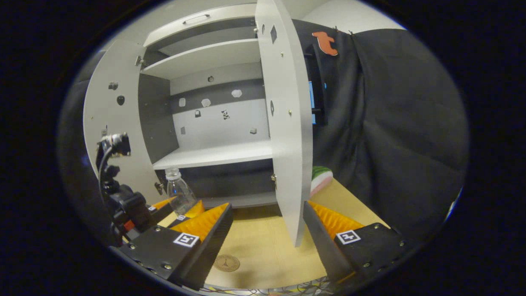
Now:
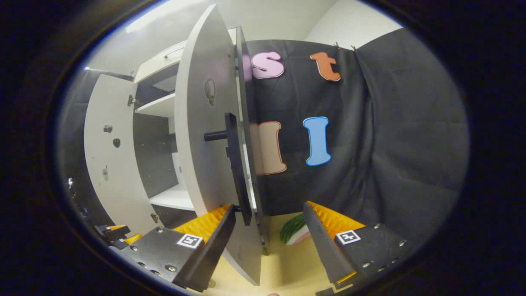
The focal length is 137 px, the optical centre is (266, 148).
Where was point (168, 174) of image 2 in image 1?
[170, 136]
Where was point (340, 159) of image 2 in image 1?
[336, 120]
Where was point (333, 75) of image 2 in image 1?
[331, 51]
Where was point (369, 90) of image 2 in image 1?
[362, 67]
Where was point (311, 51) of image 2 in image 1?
[313, 29]
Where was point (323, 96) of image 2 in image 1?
[322, 66]
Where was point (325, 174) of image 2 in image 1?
[324, 133]
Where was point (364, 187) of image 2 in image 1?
[356, 151]
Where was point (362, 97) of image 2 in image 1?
[356, 72]
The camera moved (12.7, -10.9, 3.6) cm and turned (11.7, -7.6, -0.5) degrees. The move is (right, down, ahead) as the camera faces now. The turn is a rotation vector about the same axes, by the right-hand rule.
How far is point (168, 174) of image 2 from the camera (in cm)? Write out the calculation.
Same point in image 1: (170, 136)
Lens distortion: too large to triangulate
Depth ≈ 61.7 cm
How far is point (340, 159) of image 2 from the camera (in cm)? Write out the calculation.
Same point in image 1: (336, 120)
Lens distortion: too large to triangulate
Depth ≈ 72.0 cm
